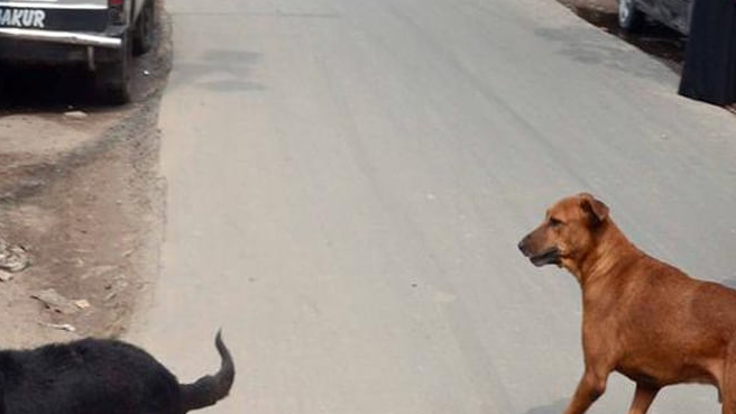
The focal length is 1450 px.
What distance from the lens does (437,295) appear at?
24.4ft

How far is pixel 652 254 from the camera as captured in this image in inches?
324

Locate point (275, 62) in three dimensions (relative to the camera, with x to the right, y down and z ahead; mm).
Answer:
(-827, -1293, 13048)

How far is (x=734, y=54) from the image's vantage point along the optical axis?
41.3 feet

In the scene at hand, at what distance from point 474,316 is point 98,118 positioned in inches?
186

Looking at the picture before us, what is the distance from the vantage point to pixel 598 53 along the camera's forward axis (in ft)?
48.1

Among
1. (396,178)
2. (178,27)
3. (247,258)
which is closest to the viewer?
(247,258)

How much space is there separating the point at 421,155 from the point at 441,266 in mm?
2305

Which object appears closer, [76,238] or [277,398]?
[277,398]

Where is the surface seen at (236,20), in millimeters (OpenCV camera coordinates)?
(-1362, -1925, 15111)

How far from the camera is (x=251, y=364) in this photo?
21.1 ft

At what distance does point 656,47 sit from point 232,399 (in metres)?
10.8

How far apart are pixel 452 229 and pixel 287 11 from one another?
301 inches

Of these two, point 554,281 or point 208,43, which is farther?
point 208,43

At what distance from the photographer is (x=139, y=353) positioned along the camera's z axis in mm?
4489

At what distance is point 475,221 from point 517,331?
1733mm

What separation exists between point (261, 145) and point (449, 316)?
3.40 m

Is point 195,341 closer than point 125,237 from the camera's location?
Yes

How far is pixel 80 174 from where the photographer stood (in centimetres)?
940

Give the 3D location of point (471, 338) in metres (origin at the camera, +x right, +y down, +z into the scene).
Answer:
(0.50, 0.63, 6.92)

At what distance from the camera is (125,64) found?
1095 centimetres

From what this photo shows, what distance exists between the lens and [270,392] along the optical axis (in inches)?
242

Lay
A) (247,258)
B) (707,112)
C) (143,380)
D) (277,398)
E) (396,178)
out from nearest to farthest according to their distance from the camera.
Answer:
(143,380) → (277,398) → (247,258) → (396,178) → (707,112)
